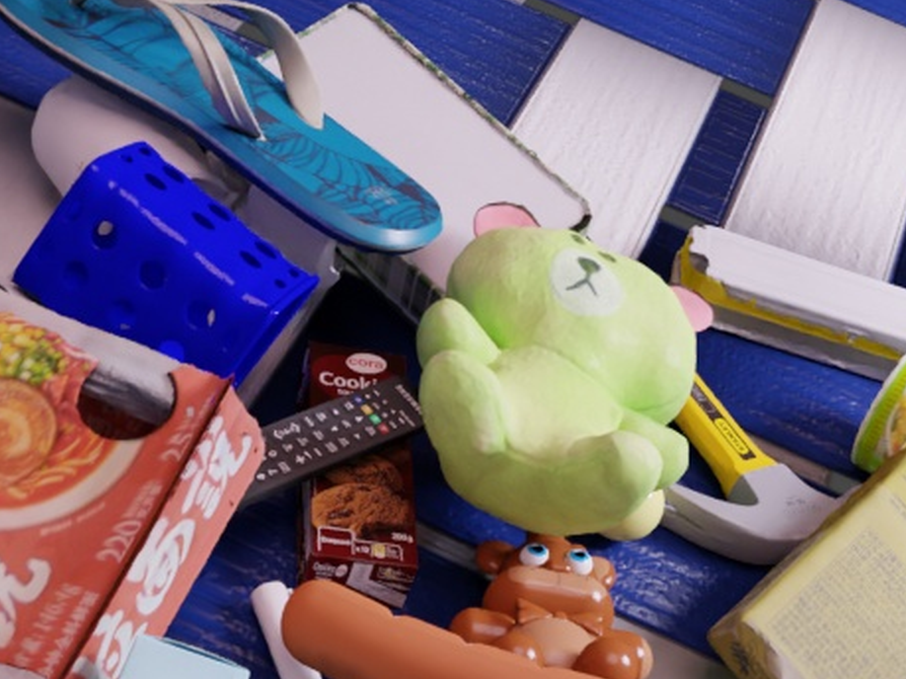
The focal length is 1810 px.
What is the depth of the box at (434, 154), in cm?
101.9
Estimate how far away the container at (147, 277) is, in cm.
88.3
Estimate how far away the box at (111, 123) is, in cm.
97.4
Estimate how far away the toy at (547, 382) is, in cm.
88.7
